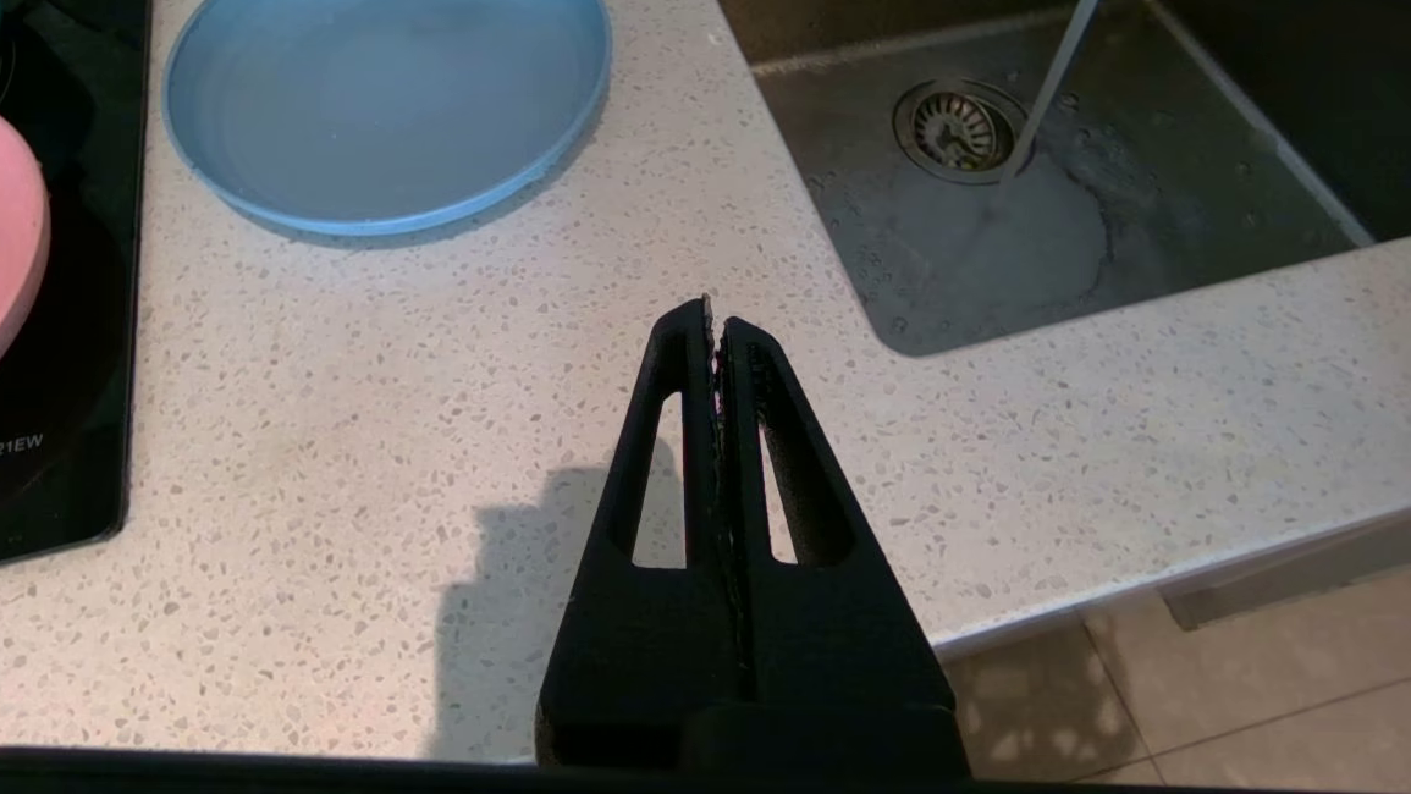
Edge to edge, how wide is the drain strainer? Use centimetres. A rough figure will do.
10

